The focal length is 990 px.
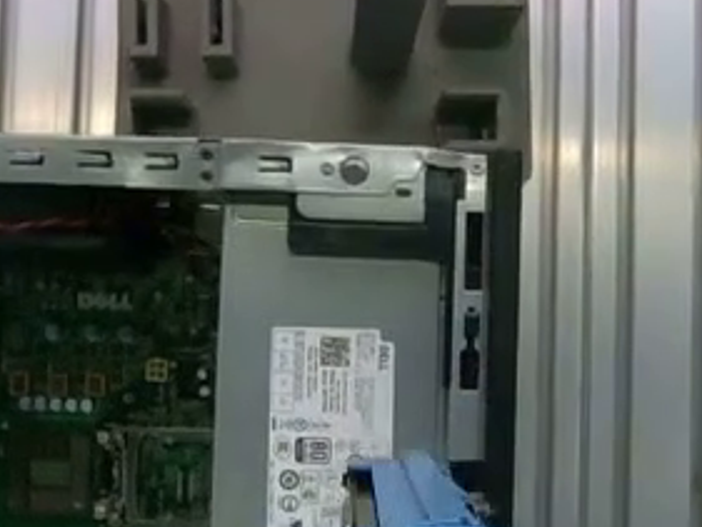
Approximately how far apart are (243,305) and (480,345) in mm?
83

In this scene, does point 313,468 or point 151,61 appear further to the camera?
point 151,61

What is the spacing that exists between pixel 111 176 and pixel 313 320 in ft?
0.273

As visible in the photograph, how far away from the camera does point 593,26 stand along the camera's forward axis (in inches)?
20.52

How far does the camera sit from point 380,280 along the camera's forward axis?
13.59 inches

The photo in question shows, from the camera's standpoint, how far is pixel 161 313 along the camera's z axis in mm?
483

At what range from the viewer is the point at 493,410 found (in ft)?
1.081

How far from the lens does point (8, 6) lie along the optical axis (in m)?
0.516

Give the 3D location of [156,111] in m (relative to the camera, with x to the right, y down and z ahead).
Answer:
(-0.092, -0.072, 0.477)

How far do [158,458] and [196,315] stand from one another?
0.234 ft

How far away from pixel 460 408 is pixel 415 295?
42 millimetres

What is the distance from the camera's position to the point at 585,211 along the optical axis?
513 millimetres

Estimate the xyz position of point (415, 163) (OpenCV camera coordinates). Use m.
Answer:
(0.022, -0.033, 0.336)

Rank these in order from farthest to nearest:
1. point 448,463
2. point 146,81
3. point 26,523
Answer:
point 146,81, point 26,523, point 448,463

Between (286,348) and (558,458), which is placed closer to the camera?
(286,348)

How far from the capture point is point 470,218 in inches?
13.32

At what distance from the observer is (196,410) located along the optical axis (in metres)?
0.478

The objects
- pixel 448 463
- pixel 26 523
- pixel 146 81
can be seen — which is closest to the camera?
pixel 448 463

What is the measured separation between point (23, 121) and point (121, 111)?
51 millimetres

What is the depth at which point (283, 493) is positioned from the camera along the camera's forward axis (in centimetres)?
33.7

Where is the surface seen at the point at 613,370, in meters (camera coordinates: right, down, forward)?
(0.134, 0.055, 0.501)

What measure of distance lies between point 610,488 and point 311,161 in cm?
26.2

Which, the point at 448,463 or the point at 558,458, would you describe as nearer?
the point at 448,463
